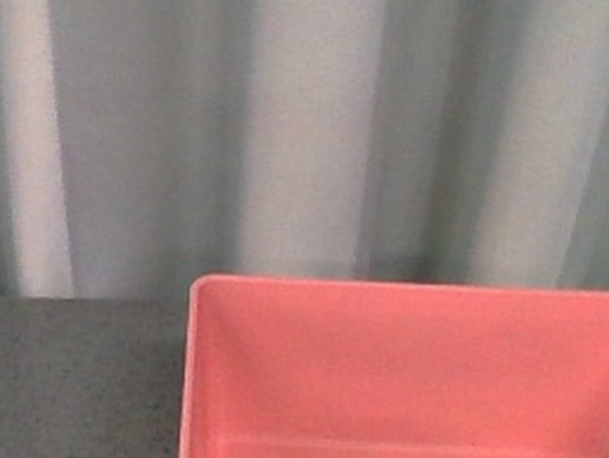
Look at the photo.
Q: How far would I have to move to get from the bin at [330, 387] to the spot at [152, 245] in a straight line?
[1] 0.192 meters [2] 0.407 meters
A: 1
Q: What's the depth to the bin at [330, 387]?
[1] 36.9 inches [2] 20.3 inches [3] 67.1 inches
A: 2
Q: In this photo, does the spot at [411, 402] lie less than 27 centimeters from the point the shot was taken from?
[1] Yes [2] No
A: 2
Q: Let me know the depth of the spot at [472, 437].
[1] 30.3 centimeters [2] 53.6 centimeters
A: 2
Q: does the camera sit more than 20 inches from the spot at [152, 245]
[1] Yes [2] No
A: 1
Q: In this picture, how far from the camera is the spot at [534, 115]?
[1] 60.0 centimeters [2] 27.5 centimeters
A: 1
